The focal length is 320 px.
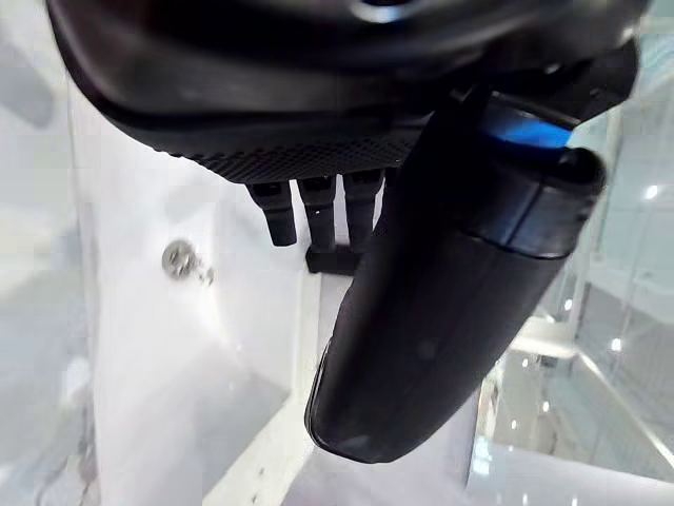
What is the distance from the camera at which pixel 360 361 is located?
0.253 ft

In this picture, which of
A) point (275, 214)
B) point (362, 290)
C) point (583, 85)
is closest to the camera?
point (583, 85)

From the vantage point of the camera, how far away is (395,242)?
0.065 m

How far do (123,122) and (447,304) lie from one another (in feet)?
0.247

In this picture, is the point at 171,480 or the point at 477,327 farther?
the point at 171,480

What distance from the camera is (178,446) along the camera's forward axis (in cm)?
41.5

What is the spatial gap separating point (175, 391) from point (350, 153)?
49.8cm

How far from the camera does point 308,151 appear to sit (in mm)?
79

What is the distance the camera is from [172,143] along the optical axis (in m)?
0.071

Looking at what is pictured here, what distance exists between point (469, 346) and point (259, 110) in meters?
0.065

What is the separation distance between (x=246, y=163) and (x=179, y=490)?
46.1 cm

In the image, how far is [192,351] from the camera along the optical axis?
500 millimetres

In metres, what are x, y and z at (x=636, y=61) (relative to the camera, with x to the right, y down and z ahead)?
(0.046, -0.033, 0.050)

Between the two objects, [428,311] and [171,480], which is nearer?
[428,311]

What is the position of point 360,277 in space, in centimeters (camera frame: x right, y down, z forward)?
(0.2, 0.3, 7.5)

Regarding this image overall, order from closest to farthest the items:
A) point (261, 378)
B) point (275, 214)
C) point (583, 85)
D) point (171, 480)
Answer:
point (583, 85) → point (275, 214) → point (171, 480) → point (261, 378)

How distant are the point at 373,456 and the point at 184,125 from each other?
97 millimetres

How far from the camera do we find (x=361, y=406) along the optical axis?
81mm

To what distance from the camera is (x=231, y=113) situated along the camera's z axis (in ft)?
0.208

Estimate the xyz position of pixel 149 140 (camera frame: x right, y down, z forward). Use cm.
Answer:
(-4.5, -2.7, 7.0)

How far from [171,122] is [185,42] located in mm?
18

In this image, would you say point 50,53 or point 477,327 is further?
point 50,53

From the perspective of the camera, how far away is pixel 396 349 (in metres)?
0.072
